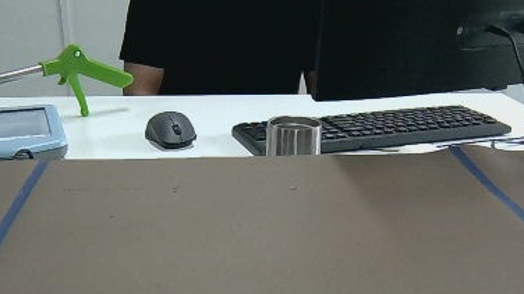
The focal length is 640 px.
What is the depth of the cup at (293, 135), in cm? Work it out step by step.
Real span ≈ 5.5 cm
Endpoints: (266, 135), (319, 135)
Apparent span = 319 − 266 = 53 px
Depth = focal length × real span / apparent span = 640 × 5.5 / 53 = 66.4 cm
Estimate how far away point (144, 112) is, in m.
1.155
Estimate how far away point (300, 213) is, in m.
0.507
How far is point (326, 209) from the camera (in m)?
0.516
